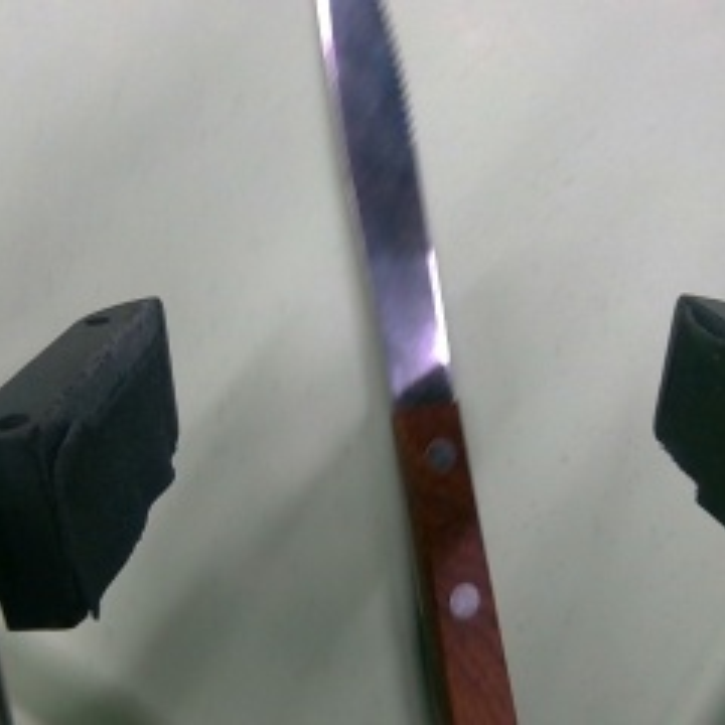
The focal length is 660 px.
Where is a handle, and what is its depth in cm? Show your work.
Pixel: (457, 596)
Edges: (418, 573), (484, 561)
Size in pixels = √((484 - 418)² + (573 - 561)²) = 67 px
Real size ≈ 1.3 cm
Distance = focal length · real size / size in pixels = 660 · 1.3 / 67 = 12.8 cm
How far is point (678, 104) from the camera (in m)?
0.15
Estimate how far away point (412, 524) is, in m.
0.13
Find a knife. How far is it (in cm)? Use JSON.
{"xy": [466, 663], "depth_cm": 12.4}
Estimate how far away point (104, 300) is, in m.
0.12
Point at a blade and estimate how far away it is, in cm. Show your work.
Pixel: (357, 49)
Edges: (356, 206), (418, 194)
Size in pixels = √((418 - 356)² + (206 - 194)²) = 63 px
Real size ≈ 1.3 cm
Distance = focal length · real size / size in pixels = 660 · 1.3 / 63 = 13.6 cm
